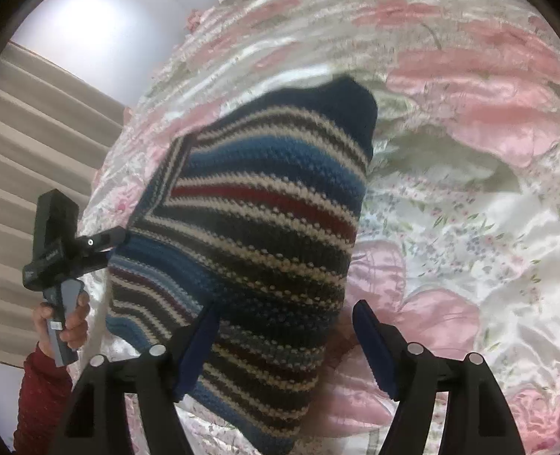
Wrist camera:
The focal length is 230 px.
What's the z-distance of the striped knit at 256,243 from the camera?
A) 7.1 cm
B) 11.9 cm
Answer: B
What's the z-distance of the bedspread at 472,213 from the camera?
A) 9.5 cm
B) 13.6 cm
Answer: B
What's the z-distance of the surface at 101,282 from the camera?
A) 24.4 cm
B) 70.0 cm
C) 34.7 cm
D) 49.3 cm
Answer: C
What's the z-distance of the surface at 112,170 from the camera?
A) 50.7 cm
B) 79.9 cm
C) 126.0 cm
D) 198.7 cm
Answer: A
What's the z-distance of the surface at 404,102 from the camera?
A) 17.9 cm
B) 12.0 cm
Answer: A
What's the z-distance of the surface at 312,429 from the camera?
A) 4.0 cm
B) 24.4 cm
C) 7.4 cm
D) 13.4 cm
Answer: D
